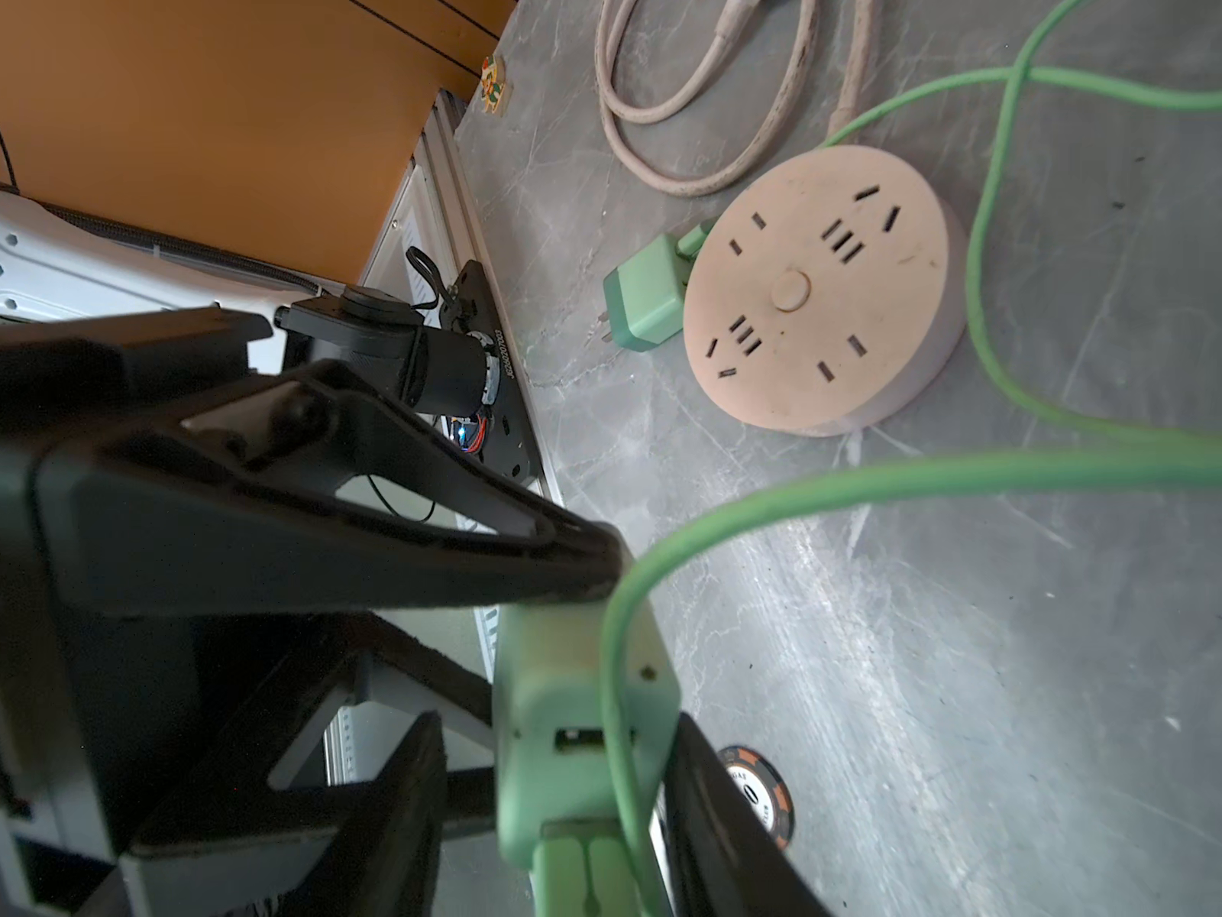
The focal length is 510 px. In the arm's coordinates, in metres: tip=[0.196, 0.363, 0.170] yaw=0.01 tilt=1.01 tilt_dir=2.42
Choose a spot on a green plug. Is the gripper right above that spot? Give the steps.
Green plug: pixel (577, 714)
Spot straight below the gripper: (874, 632)
Offset right in the picture ≈ 0.019 m (measured in the arm's xy plane; from this camera angle, the point appears left of the landing spot)
Offset up in the picture ≈ 0.011 m (measured in the arm's xy plane; from this camera angle, the point appears below the landing spot)
Picture right, in the arm's axes = (cos(yaw), sin(yaw)) = (cos(0.01), sin(0.01)) = (1.000, 0.010)
Picture up, in the arm's axes = (-sin(yaw), cos(yaw)) = (-0.010, 1.000)
Move = offset right * picture right + offset up * picture up = 0.019 * (1.000, 0.010) + 0.011 * (-0.010, 1.000) = (0.019, 0.011) m
New position = tip + move = (0.196, 0.363) + (0.019, 0.011) = (0.215, 0.374) m
Length of the move = sqrt(0.019^2 + 0.011^2) = 0.022 m
Lined up (within 0.02 m)? 0.022 >= 0.02, so no
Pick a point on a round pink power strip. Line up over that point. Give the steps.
Round pink power strip: pixel (822, 290)
Spot straight below the gripper: (874, 632)
Offset right in the picture ≈ 0.002 m
Offset up in the picture ≈ 0.117 m
Picture right, in the arm's axes = (cos(yaw), sin(yaw)) = (cos(0.01), sin(0.01)) = (1.000, 0.010)
Picture up, in the arm's axes = (-sin(yaw), cos(yaw)) = (-0.010, 1.000)
Move = offset right * picture right + offset up * picture up = 0.002 * (1.000, 0.010) + 0.117 * (-0.010, 1.000) = (0.001, 0.117) m
New position = tip + move = (0.196, 0.363) + (0.001, 0.117) = (0.197, 0.480) m
Length of the move = sqrt(0.001^2 + 0.117^2) = 0.117 m
Lined up before the move (within 0.02 m)? 0.117 >= 0.02, so no
